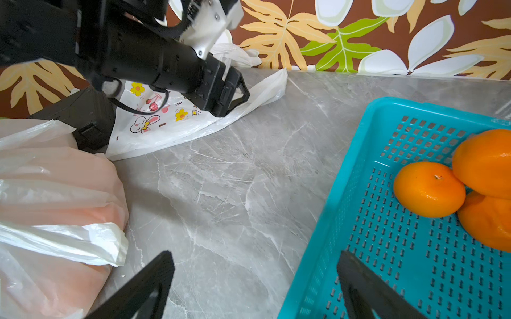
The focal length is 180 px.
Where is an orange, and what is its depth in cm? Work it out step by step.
Pixel: (430, 189)
Edges: (429, 162), (429, 217)
Size in the image = 217 − 162 = 55 px
Physical size ≈ 7.2 cm
Depth = focal length × physical size / size in the image = 180 × 7.2 / 55 = 23.6 cm
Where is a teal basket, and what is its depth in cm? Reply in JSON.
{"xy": [367, 248], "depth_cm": 25.8}
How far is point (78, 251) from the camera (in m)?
0.223
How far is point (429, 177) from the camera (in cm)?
24.3
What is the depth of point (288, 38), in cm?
47.2
